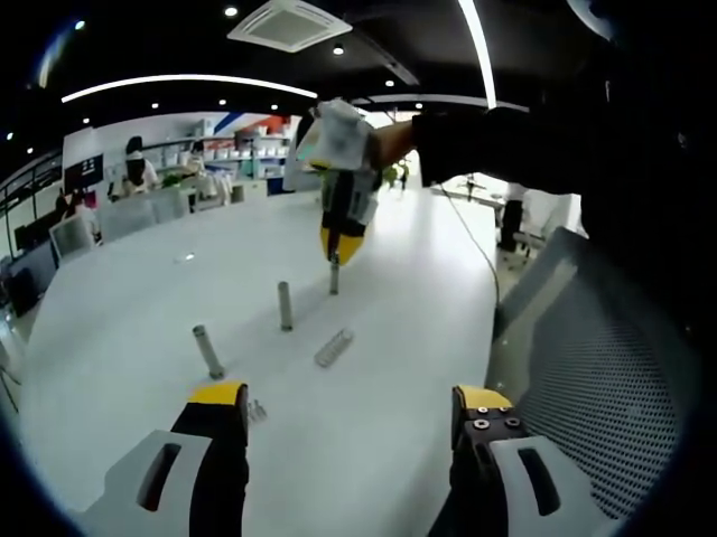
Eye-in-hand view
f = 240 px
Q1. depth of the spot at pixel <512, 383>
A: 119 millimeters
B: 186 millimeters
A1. B

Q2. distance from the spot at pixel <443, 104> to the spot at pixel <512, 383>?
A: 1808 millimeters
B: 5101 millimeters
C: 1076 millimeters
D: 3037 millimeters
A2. B

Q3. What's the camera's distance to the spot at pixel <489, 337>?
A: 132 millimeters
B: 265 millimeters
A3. B

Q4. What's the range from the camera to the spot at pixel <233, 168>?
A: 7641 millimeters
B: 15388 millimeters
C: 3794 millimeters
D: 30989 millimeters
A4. C

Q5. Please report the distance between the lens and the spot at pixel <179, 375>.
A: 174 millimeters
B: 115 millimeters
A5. A

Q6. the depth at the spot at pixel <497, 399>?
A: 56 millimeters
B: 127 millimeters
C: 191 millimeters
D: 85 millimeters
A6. D

